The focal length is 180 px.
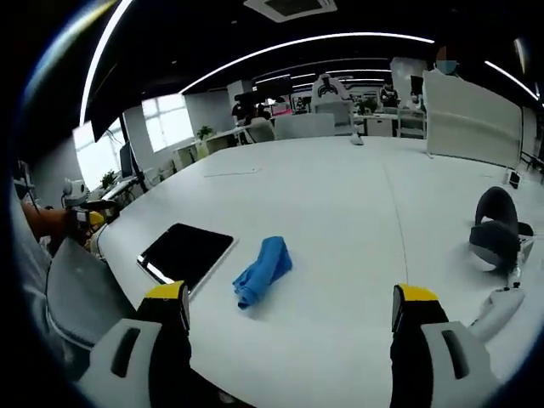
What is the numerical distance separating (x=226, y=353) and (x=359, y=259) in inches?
8.41

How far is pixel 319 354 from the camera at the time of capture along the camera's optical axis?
0.429ft

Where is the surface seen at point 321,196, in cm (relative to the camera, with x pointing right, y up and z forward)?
(9.4, 2.1, 41.1)

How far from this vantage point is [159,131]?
3900 mm

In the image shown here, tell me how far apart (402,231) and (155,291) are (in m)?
0.334

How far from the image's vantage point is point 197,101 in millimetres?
4675

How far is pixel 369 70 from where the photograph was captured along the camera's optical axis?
412.5 centimetres

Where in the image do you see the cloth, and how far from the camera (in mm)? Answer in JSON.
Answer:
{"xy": [262, 270], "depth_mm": 212}

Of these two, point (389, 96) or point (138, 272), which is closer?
point (138, 272)

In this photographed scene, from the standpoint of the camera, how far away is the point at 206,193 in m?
0.581

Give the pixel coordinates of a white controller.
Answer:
(501,310)

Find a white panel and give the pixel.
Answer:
[472, 115]

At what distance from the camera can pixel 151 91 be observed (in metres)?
3.303

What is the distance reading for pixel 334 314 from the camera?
0.170m

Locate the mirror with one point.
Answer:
[187, 254]

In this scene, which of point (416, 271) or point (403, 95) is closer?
point (416, 271)

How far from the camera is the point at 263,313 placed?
0.612 feet

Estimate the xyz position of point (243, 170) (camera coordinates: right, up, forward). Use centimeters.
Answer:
(-15.8, 14.7, 72.4)

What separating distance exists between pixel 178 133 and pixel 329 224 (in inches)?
221.94

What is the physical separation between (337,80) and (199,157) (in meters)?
3.541

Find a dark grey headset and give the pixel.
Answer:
(495,229)
